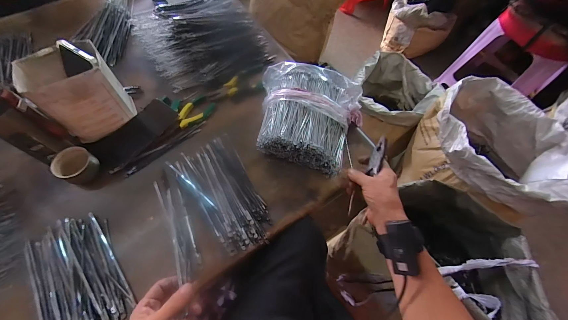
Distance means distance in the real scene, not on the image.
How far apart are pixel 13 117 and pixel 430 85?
116.3 centimetres

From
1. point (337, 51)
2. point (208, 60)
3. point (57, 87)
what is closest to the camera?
point (57, 87)

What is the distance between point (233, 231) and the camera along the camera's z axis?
0.448 metres

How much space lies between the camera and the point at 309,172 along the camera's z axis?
1.741 ft

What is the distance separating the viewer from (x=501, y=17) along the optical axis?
3.838 feet

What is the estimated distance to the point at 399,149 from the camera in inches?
43.74

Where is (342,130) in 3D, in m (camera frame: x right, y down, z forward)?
(0.122, -0.062, 0.537)

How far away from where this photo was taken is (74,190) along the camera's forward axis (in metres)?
0.495

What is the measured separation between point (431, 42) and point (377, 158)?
1.491 meters

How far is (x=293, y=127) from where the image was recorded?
0.482 metres

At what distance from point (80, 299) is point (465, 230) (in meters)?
0.888

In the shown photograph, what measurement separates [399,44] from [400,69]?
72.8 centimetres

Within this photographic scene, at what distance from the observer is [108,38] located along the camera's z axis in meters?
0.656

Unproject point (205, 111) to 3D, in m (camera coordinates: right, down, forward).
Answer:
(-0.179, -0.112, 0.591)

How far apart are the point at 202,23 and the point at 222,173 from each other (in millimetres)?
353

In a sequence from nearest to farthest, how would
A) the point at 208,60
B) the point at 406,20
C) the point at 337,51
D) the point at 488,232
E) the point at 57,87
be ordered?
the point at 57,87 < the point at 208,60 < the point at 488,232 < the point at 406,20 < the point at 337,51

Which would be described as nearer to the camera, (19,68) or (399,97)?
(19,68)

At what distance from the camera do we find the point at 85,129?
19.71 inches

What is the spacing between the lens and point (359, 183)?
1.466 ft

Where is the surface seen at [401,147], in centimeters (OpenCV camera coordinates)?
(50.1, -5.2, 110.5)

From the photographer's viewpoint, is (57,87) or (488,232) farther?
(488,232)

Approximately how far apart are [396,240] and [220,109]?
17.71 inches

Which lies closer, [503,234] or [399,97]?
[503,234]
